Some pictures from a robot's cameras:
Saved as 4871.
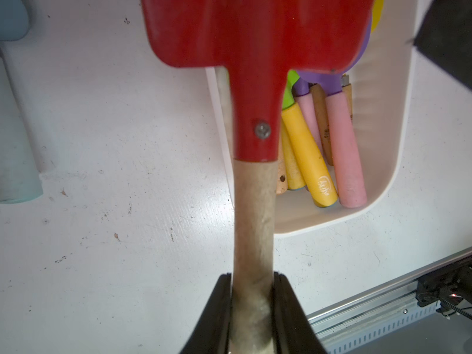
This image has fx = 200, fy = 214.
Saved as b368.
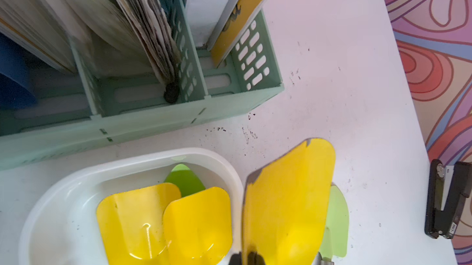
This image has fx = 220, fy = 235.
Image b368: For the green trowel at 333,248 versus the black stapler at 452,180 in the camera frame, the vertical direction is down.
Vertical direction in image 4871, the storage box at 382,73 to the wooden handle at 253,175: down.
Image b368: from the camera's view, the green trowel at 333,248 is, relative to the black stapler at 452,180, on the left.
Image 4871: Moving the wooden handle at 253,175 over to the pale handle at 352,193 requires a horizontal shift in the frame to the right.
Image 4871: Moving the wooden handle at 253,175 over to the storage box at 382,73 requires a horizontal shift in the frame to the right.
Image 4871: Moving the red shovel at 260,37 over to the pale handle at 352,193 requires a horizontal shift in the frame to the right.
